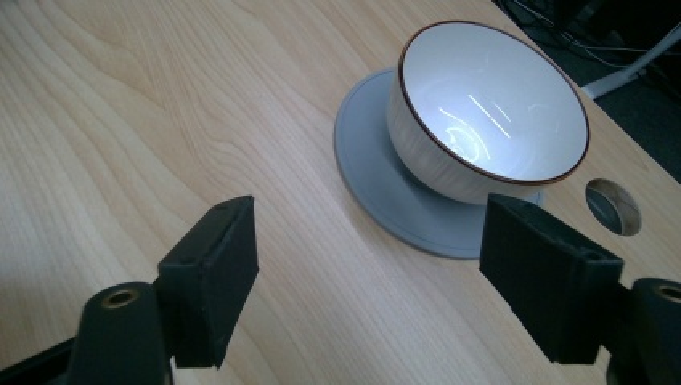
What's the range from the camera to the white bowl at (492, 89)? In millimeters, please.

Roughly 214 millimeters.

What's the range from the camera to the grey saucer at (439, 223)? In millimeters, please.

Roughly 223 millimeters.

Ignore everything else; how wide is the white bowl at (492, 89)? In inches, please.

It's about 4.5 inches across.

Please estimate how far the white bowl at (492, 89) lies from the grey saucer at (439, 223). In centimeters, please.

I'd say 8.9 centimeters.

